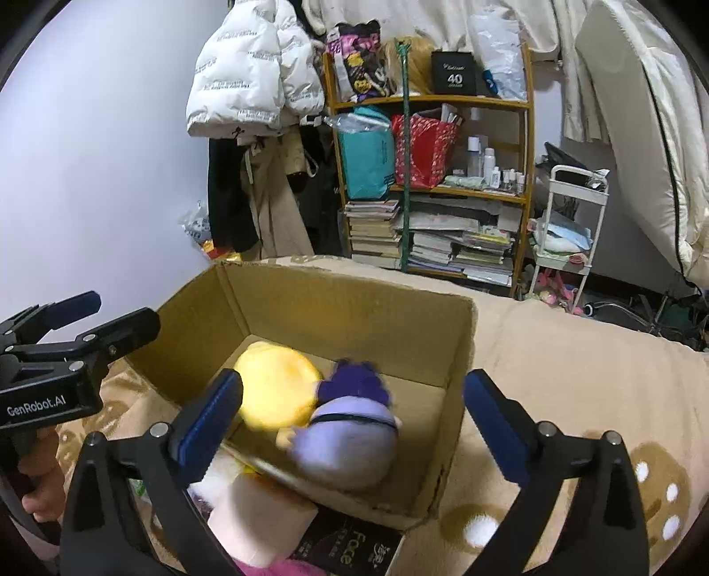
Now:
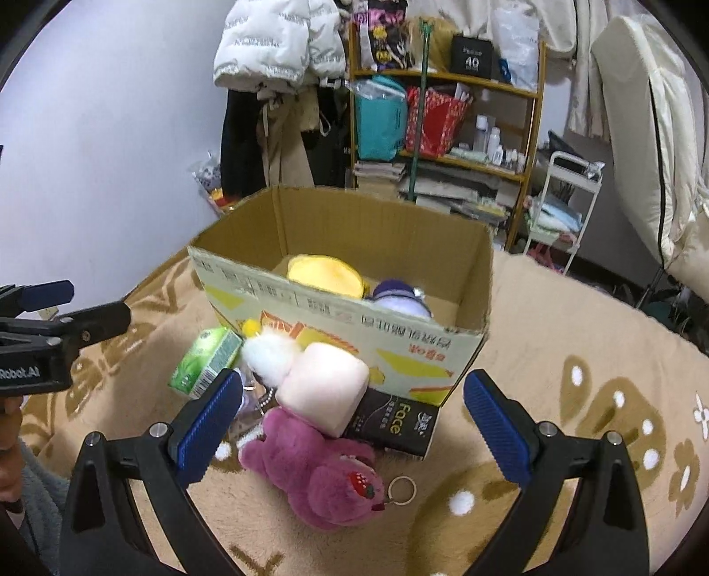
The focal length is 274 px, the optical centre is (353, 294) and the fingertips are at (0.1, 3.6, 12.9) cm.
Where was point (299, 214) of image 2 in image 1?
[248, 292]
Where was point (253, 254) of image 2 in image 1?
[206, 338]
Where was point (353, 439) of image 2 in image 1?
[301, 561]
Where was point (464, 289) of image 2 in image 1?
[452, 367]
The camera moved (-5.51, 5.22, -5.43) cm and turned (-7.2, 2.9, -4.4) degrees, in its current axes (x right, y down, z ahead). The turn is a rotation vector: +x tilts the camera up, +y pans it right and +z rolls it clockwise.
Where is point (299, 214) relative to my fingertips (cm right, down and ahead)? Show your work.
Same point in image 1: (248, 292)
Lens distortion: small
Corrected for the turn = (248, 292) rotated by (7.2, -2.9, 4.4) degrees = (232, 248)
Shift in x = 232 - 299 = -67 px
Pixels from centre = 232 - 353 = -121 px
Depth = (focal length * move right - pixels from centre * move ahead) / shift = (274 * (-5.51) - (-121) * (-5.43)) / (-67) = (-1509.74 - 657.03) / (-67) = -2166.77 / (-67) = 32.3 cm
Right of the camera ~ -6.7 cm
Down from the camera ~ -9.9 cm
Offset = (right, down, depth) - fingertips = (-6.7, -9.9, 32.3) - (0.1, 3.6, 12.9) = (-6.8, -13.5, 19.4) cm
Is that point where the fingertips would close? no
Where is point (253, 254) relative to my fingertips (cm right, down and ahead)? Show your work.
Same point in image 1: (206, 338)
Lens distortion: too large to triangulate
Depth ~ 30.5 cm
Right of the camera ~ -11.7 cm
Down from the camera ~ -4.7 cm
Offset = (right, down, depth) - fingertips = (-11.7, -4.7, 30.5) - (0.1, 3.6, 12.9) = (-11.8, -8.3, 17.6) cm
Is that point where the fingertips would close? no
